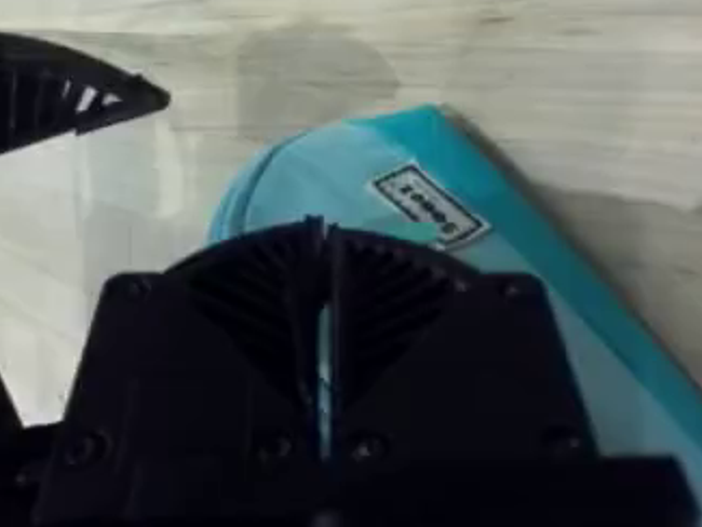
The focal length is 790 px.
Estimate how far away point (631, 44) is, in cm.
24.2
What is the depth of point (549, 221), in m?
0.259
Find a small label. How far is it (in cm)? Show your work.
Pixel: (405, 186)
Endpoints: (388, 173), (471, 241)
Size in pixels = sqrt((471 - 388)^2 + (241 - 173)^2) = 107 px
Physical size ≈ 3.4 cm
Distance from the camera = focal length * physical size / size in pixels = 790 * 3.4 / 107 = 25.1 cm
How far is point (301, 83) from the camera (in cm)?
33.2
